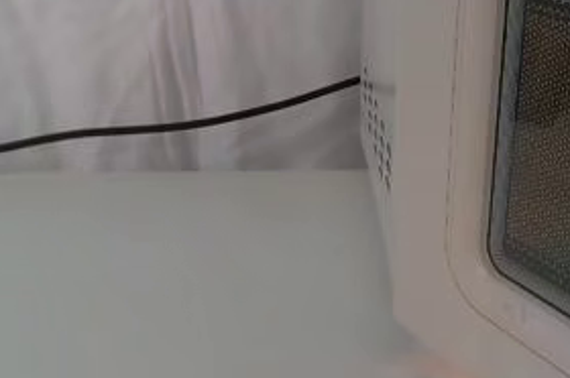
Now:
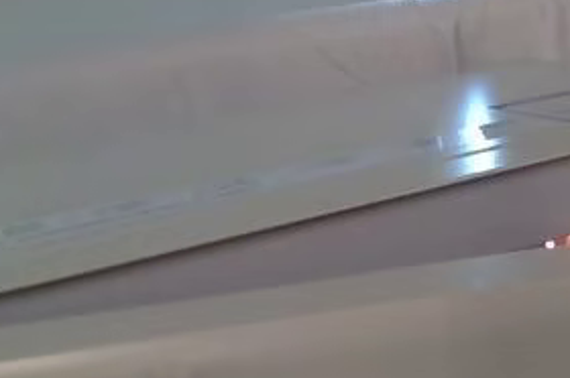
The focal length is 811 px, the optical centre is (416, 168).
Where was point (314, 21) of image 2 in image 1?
out of view
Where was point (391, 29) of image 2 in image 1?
out of view
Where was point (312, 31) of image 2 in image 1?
out of view
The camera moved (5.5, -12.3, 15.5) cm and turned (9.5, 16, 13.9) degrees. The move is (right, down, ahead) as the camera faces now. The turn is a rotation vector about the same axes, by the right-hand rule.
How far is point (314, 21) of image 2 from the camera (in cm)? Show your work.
In image 1: out of view, so can't triangulate
Estimated depth ≈ 55.3 cm
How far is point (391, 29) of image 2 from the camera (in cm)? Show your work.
In image 1: out of view, so can't triangulate
Estimated depth ≈ 56.9 cm
